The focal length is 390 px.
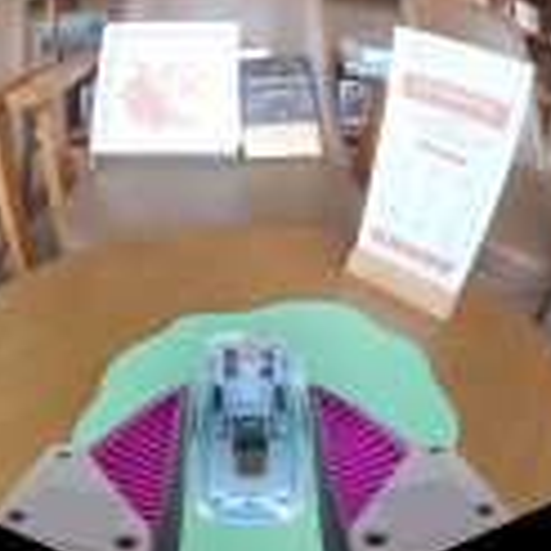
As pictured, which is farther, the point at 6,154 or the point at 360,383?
the point at 6,154

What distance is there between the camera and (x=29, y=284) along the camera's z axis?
31.6 cm

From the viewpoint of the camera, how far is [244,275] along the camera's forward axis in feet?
1.142

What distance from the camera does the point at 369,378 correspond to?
10.82 inches

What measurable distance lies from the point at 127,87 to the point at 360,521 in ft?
2.655

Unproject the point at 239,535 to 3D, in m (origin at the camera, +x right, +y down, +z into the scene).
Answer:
(-0.018, 0.149, 0.186)

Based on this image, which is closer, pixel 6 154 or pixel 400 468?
pixel 400 468

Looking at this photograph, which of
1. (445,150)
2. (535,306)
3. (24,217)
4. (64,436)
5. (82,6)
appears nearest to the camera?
(64,436)

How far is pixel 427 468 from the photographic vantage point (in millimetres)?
91

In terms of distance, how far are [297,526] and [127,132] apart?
731 mm

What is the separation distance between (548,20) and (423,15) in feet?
7.021

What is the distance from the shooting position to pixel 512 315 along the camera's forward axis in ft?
1.082

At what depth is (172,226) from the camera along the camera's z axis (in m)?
0.546

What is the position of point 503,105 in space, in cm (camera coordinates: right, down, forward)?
(15.7, -11.0, 21.3)

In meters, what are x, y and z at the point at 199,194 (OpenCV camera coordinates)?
(-0.123, -0.130, 0.618)

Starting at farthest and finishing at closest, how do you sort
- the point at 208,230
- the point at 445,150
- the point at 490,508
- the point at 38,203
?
the point at 38,203 > the point at 208,230 > the point at 445,150 > the point at 490,508

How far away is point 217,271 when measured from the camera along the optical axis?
0.351m

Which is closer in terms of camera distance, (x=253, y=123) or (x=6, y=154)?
(x=6, y=154)

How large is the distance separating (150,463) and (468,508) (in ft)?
0.282

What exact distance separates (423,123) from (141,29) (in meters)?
0.673

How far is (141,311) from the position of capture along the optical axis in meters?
0.307

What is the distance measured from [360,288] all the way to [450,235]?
0.306ft

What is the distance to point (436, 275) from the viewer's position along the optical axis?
32.4 centimetres
